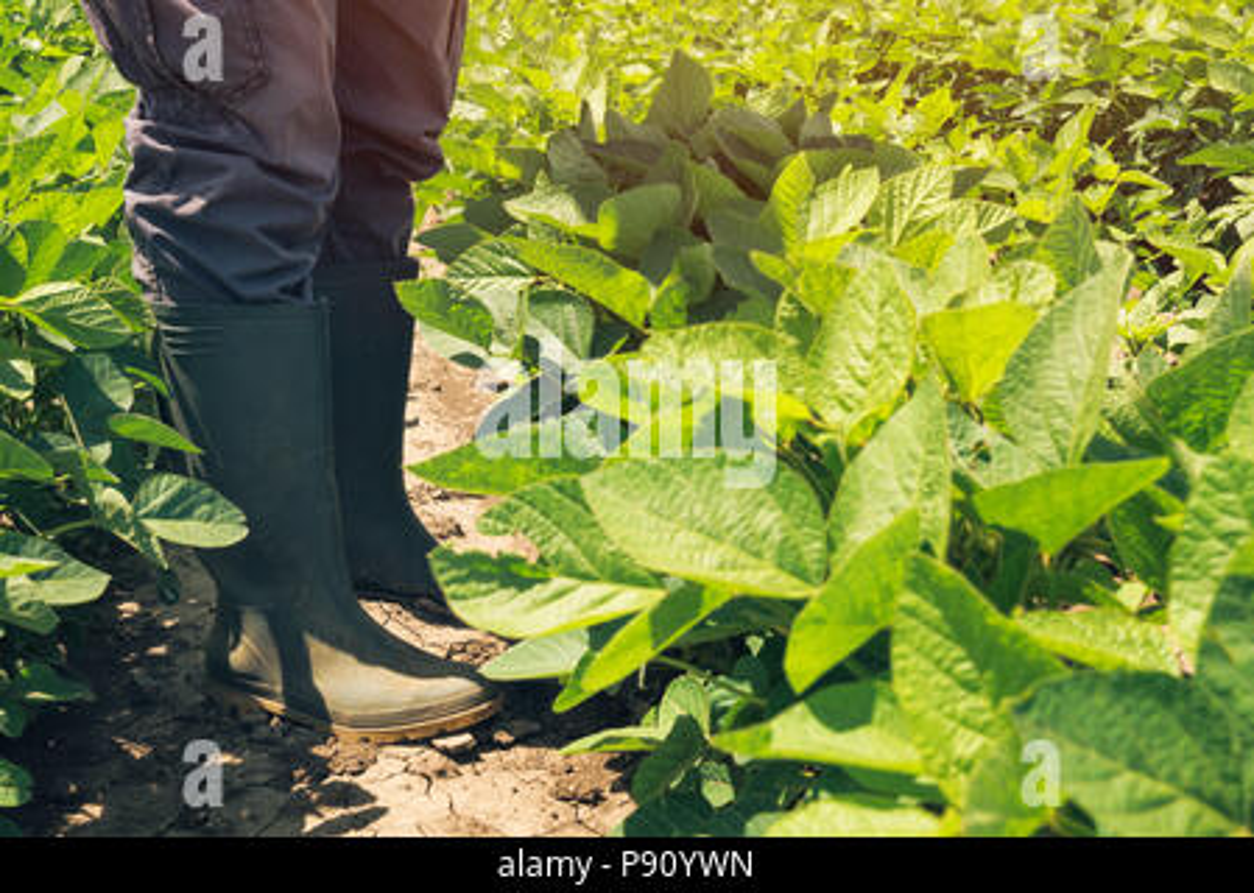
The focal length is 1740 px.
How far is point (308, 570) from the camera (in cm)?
154.6
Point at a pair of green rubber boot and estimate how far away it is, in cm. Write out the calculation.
Location: (311, 509)
Endpoints: (272, 308), (361, 738)
Size in pixels = sqrt((361 - 272)^2 + (738 - 308)^2) = 439 px
Actual size ≈ 38.9 cm
Depth = focal length * actual size / size in pixels = 1740 * 38.9 / 439 = 154.2 cm
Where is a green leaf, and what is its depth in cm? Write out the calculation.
Location: (713, 523)
Endpoints: (585, 489), (825, 551)
Size in pixels = sqrt((825 - 585)^2 + (551 - 489)^2) = 248 px
Actual size ≈ 13.9 cm
Depth = focal length * actual size / size in pixels = 1740 * 13.9 / 248 = 97.5 cm
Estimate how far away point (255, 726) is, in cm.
154.0
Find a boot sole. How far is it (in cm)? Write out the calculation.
Location: (356, 729)
Endpoints: (210, 696), (492, 715)
Size in pixels = sqrt((492 - 210)^2 + (715 - 696)^2) = 283 px
Actual size ≈ 25.2 cm
Depth = focal length * actual size / size in pixels = 1740 * 25.2 / 283 = 154.9 cm
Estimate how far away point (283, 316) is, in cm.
149.0
